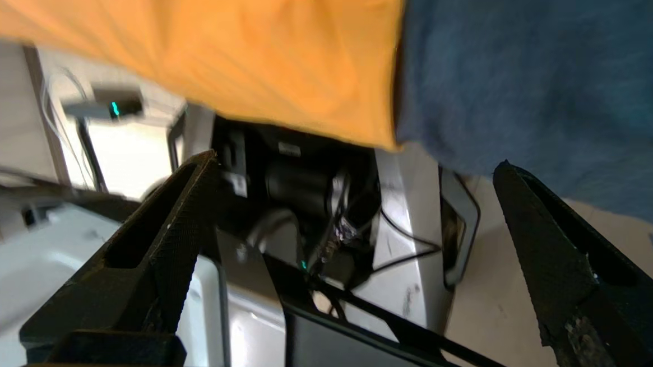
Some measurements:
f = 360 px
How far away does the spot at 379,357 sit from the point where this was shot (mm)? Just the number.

240

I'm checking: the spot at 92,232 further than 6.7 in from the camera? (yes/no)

yes

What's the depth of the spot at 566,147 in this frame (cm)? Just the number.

12.5

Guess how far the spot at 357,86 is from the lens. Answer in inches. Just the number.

5.9

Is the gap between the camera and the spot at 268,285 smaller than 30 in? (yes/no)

yes

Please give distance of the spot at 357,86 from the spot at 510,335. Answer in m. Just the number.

0.889

